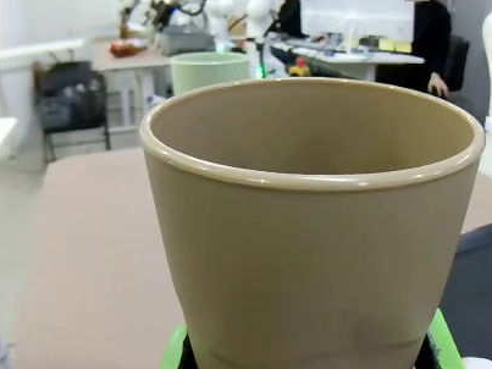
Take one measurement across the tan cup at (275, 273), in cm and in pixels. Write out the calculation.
Real span ≈ 5.8 cm
Opposite edges: (171, 273), (448, 273)
Span in the image = 448 − 171 = 277 px
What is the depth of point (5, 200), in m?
2.406
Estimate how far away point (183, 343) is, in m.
0.119
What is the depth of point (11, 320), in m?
1.443
